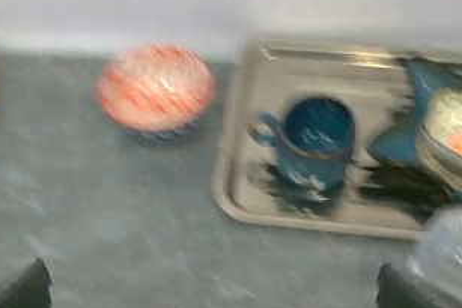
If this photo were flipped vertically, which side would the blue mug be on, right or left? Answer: Right.
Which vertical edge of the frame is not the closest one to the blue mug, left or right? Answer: Left.
